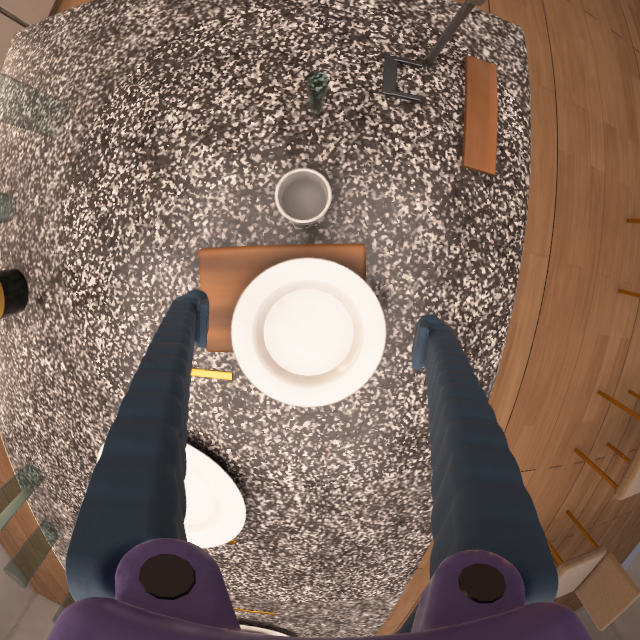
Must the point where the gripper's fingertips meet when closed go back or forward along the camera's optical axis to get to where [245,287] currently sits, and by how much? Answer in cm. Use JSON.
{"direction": "forward", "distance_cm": 7.5}

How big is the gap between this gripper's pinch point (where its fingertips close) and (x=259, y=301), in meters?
0.091

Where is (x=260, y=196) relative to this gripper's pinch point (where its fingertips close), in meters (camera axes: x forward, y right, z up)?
(0.073, -0.065, 0.156)

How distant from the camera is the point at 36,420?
446 mm

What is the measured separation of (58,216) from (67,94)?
0.668ft

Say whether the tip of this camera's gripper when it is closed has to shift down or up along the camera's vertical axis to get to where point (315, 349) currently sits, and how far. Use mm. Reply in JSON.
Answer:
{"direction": "down", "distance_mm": 30}

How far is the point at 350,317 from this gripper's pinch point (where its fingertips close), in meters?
0.092

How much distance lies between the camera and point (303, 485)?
0.476 m

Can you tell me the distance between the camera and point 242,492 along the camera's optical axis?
479mm

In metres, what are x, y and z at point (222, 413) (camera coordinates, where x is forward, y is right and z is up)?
(0.442, -0.139, -0.133)

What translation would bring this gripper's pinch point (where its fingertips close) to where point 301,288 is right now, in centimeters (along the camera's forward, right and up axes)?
(7.0, -1.4, 4.2)

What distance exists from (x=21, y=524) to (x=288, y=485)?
3.439 m

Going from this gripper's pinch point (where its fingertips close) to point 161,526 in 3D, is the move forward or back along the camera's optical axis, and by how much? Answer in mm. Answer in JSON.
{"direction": "back", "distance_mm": 251}

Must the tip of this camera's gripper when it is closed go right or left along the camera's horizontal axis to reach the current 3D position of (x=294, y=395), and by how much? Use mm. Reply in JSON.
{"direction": "left", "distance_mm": 24}

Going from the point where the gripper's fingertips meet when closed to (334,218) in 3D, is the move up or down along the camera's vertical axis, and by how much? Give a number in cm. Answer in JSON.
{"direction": "up", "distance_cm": 12.9}

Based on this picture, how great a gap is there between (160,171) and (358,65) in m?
0.293

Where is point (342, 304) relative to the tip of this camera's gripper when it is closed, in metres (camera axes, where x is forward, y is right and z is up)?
(0.077, 0.033, 0.024)

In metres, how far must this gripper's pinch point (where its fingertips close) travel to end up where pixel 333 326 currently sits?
0.087

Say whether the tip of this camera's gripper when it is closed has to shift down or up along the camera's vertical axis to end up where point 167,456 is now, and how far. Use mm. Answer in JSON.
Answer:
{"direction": "down", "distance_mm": 31}

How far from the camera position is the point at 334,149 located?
1.197ft
